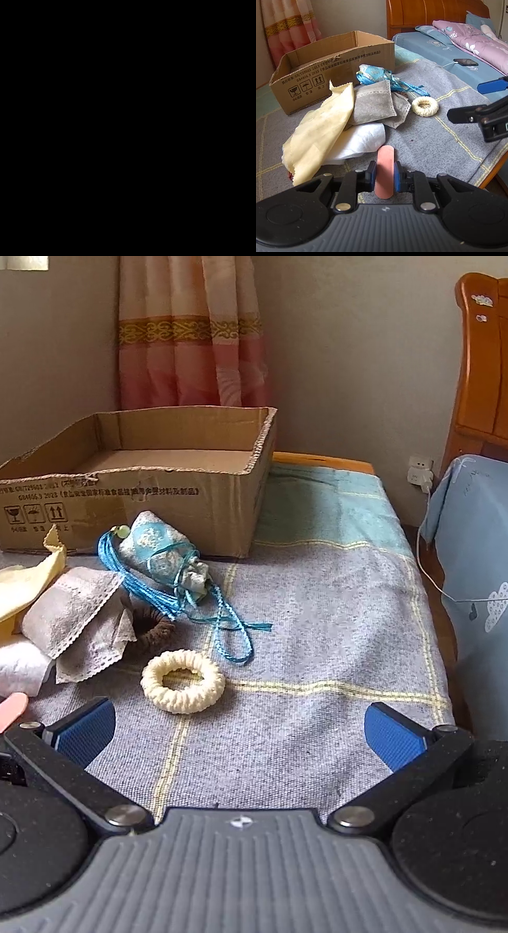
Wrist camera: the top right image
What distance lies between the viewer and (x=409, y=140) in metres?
0.191

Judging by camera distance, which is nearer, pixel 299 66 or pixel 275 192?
pixel 275 192

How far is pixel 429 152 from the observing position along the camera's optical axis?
0.176m

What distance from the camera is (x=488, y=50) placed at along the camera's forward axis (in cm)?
61.1

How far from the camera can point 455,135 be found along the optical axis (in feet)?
0.627

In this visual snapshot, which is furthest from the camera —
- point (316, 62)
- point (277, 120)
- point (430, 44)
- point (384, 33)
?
point (384, 33)

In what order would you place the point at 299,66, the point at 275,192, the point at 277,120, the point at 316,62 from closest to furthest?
the point at 275,192
the point at 316,62
the point at 277,120
the point at 299,66

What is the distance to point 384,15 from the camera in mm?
1060

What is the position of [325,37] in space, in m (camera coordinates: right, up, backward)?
(-0.478, 0.738, -0.969)

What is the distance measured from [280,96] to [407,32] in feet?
4.048

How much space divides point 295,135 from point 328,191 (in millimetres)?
110

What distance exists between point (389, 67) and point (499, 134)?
0.257m

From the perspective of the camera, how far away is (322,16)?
2.734 feet

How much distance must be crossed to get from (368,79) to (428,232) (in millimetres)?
223

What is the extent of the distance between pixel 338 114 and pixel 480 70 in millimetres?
741

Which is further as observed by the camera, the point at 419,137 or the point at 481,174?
the point at 419,137

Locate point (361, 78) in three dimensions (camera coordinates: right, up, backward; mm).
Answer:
(-34, 77, -225)

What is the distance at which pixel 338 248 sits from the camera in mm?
34

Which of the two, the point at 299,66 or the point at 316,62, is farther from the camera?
the point at 299,66

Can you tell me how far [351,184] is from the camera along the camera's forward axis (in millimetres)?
80

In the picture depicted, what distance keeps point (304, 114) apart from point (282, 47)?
0.689 meters

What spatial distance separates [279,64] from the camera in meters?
0.270

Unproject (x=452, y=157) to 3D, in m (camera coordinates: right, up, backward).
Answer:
(0.091, -0.040, -0.167)
